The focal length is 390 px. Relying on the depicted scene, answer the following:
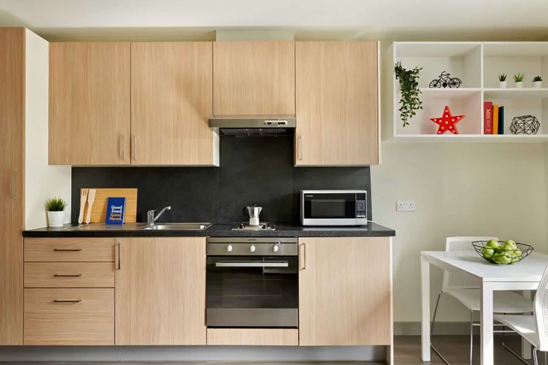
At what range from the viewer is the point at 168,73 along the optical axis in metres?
2.89

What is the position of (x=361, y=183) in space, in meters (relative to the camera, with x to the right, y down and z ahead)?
(0.73, 0.01, 3.26)

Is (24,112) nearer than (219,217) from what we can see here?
Yes

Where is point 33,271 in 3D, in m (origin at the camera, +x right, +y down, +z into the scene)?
(-1.63, 0.60, 2.63)

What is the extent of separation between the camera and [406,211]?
329 centimetres

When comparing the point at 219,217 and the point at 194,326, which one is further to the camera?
the point at 219,217

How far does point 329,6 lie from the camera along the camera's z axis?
2.72 metres

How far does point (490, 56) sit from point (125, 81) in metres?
2.95

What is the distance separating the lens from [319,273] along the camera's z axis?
2.64 m

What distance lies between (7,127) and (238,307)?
198 centimetres

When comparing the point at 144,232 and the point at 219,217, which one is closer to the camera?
the point at 144,232

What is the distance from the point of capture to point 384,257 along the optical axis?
8.64 ft

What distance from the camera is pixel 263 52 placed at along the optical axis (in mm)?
2885

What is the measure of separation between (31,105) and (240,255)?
1790 millimetres

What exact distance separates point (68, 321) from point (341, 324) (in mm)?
1847

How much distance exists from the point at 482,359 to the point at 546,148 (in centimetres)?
207

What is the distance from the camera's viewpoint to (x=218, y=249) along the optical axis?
264 centimetres

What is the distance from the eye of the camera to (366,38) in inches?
129

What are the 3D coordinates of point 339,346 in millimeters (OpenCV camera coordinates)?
(468, 1179, 2789)

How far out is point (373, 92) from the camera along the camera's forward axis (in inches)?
113

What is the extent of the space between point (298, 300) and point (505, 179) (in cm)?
208
